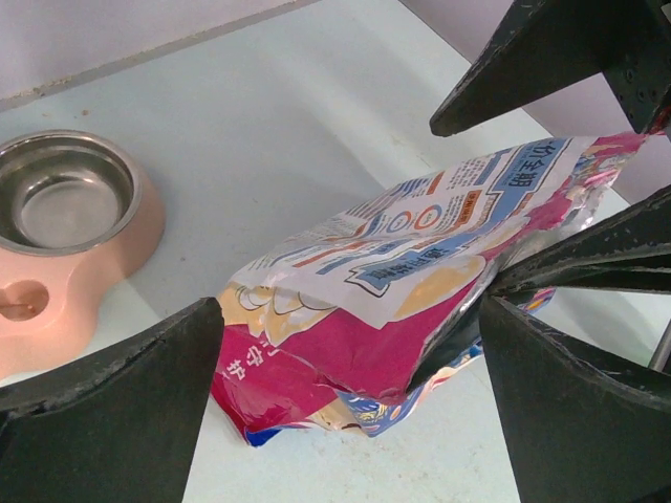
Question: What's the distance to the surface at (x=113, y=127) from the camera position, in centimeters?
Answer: 51.2 cm

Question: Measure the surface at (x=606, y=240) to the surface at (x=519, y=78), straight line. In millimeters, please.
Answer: 87 mm

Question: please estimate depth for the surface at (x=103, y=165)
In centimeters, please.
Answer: 45.0 cm

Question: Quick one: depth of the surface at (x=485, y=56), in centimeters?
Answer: 18.0 cm

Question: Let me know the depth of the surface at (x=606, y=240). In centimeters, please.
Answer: 13.8 cm

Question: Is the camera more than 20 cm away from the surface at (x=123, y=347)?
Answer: No

